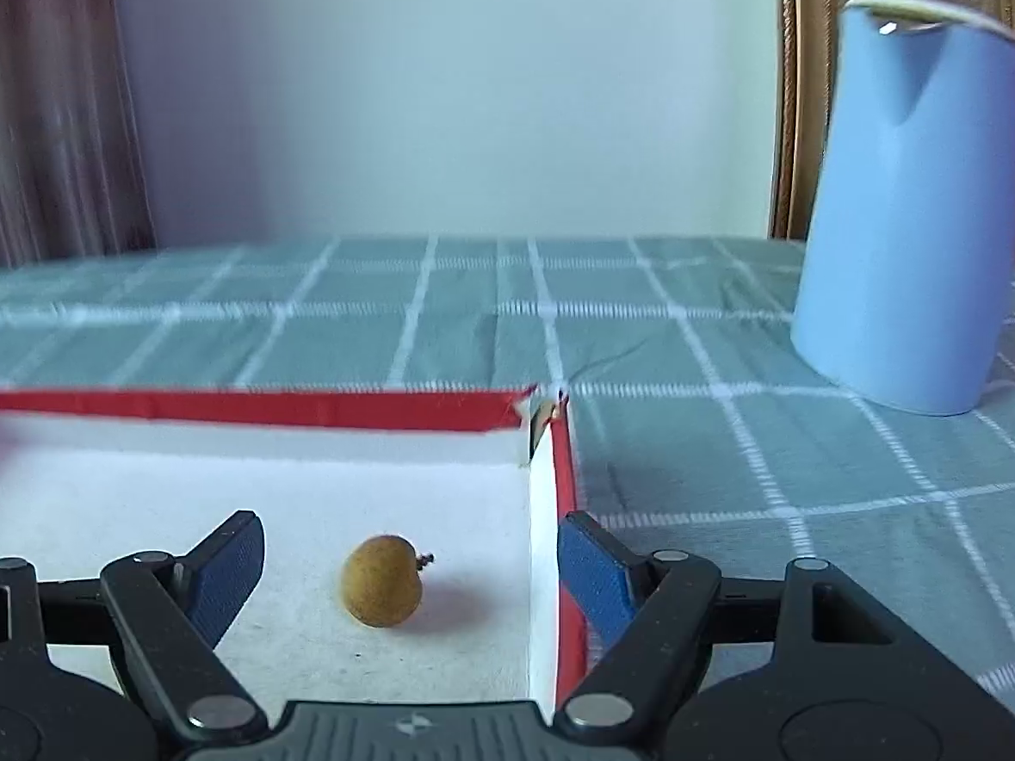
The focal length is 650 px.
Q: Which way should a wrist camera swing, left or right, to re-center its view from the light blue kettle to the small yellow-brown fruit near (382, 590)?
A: left
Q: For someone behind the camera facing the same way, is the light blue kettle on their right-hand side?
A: yes
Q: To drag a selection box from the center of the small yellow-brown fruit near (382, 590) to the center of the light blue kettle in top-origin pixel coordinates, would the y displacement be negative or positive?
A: negative
